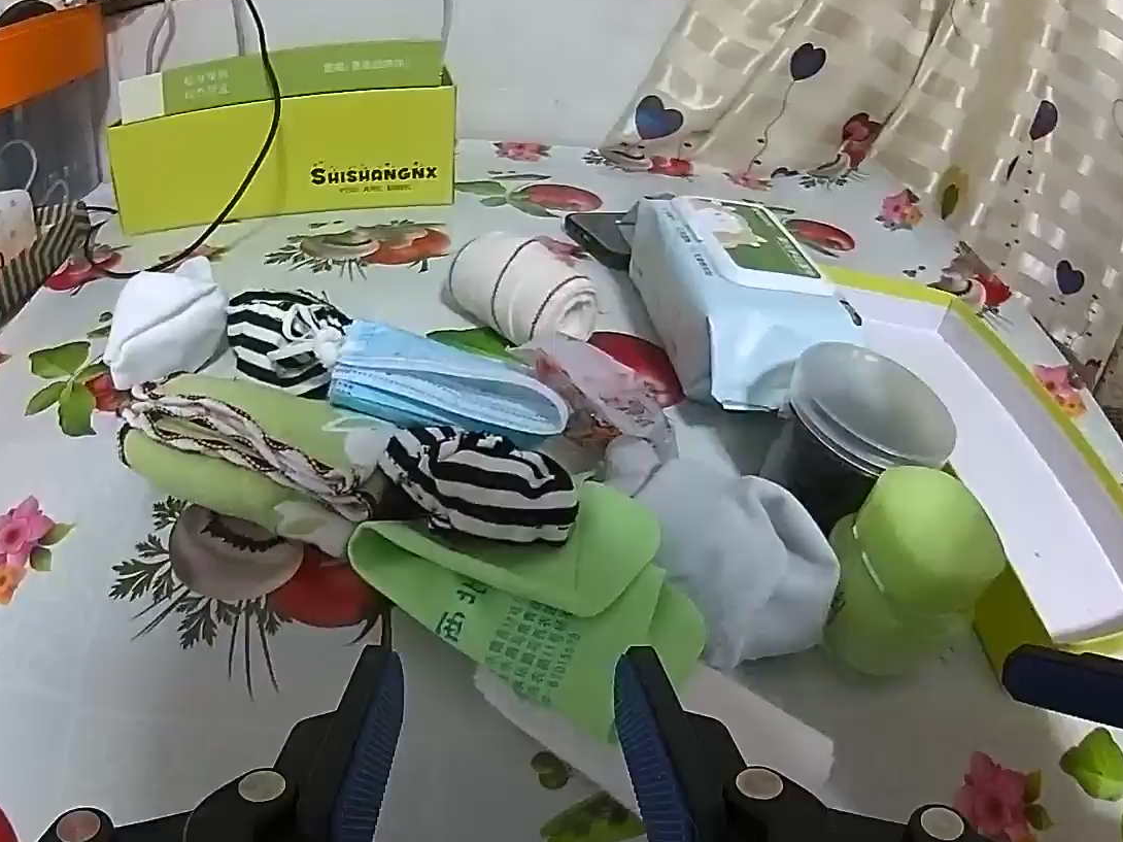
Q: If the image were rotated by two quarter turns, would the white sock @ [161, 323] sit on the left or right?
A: Right
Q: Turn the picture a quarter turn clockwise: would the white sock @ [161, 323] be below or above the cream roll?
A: Above
